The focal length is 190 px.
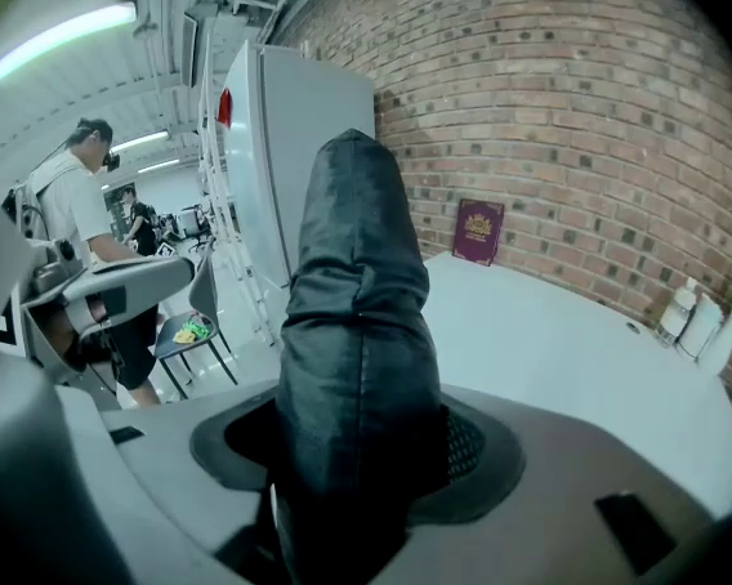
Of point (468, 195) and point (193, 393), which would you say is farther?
point (193, 393)

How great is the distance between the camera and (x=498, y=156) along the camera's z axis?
0.51 m

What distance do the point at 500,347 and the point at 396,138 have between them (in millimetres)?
910

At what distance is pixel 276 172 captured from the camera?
0.53 metres

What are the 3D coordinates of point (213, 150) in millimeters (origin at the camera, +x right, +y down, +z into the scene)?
(-772, -723, 683)

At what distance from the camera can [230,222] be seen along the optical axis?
0.90m

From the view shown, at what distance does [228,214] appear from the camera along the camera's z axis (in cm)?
88.1

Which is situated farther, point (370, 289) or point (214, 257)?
point (214, 257)

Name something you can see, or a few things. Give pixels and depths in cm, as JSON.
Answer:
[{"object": "umbrella", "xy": [356, 331], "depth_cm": 7.7}]

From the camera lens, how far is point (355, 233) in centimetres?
9.0

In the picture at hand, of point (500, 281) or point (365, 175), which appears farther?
point (500, 281)

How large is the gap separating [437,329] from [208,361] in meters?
1.62

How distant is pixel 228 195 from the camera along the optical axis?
845 mm

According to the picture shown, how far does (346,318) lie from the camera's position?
0.08 meters

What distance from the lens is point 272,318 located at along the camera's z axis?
1.12 m

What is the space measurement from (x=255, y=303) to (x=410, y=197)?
3.750 ft

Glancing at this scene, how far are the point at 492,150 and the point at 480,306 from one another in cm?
54.3

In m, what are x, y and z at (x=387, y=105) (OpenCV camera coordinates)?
(0.109, -0.862, 0.679)
